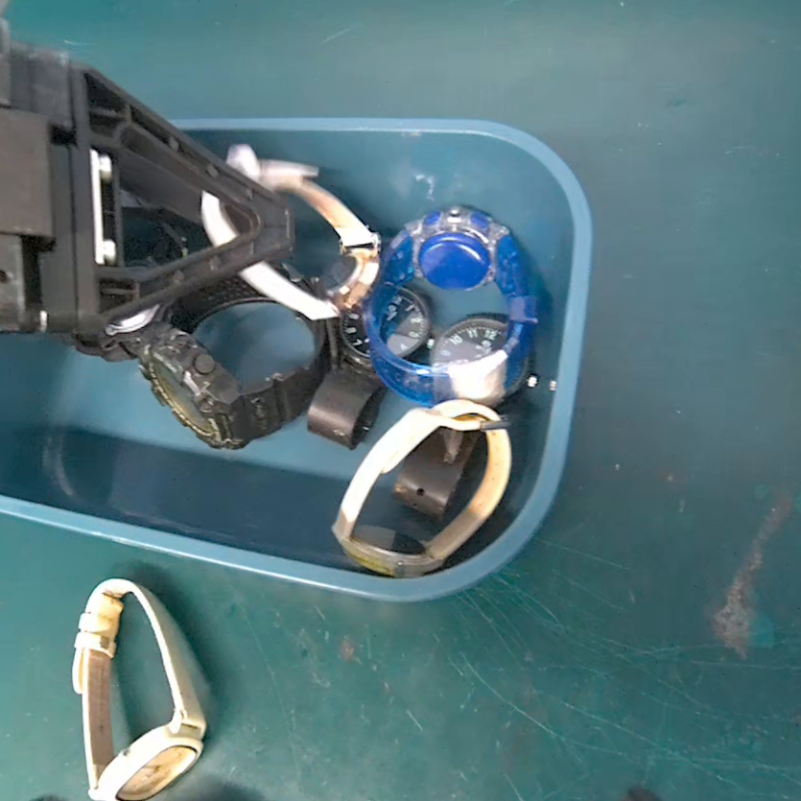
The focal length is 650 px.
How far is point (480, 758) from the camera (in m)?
0.230
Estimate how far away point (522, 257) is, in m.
0.250
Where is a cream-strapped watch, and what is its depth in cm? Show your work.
Position in the image: (457, 414)
Opposite edges: (378, 439), (472, 534)
Span in pixels = √((472 - 378)² + (534 - 439)²) = 134 px
Actual span ≈ 4.8 cm
Depth = focal length × actual span / span in pixels = 650 × 4.8 / 134 = 23.3 cm
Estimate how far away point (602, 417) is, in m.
0.258
